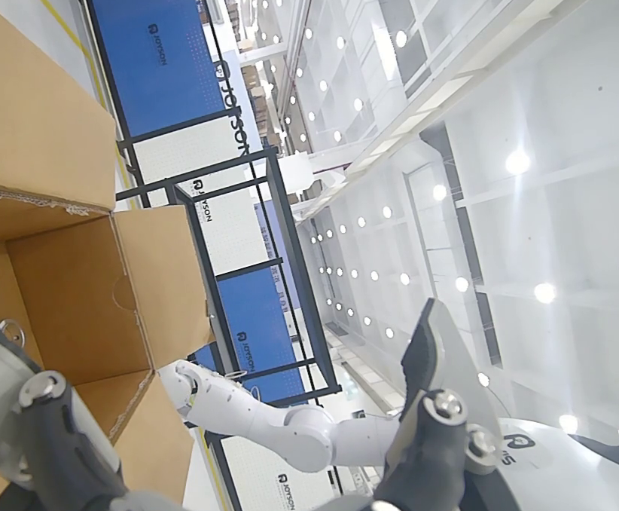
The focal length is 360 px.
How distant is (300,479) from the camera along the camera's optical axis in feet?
10.716

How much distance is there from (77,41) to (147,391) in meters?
3.251

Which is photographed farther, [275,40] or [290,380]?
[275,40]

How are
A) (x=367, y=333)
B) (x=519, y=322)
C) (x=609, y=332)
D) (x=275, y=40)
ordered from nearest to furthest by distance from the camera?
1. (x=609, y=332)
2. (x=519, y=322)
3. (x=275, y=40)
4. (x=367, y=333)

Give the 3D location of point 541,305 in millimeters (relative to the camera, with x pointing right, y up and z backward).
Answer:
(2894, -636, -4895)

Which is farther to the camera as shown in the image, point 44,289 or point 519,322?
point 519,322

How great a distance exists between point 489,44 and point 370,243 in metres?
3.403

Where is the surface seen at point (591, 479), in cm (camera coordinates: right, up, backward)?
(29.3, -23.0, -37.9)

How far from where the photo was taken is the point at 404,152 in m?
6.284

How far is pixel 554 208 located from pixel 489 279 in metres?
1.326

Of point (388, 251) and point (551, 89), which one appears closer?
point (551, 89)

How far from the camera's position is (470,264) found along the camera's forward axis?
18.921 ft

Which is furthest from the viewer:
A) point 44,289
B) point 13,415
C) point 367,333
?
point 367,333

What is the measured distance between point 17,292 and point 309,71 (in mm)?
7073

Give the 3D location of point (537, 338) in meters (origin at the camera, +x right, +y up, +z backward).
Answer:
(2.935, -1.071, -4.997)

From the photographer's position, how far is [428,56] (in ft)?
17.379

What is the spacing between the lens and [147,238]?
485mm

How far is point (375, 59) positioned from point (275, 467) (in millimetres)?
5670

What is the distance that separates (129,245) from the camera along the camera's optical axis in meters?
0.462

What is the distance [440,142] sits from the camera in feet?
19.356

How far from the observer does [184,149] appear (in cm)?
308.4

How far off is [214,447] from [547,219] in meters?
4.521

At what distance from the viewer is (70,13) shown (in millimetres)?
2570
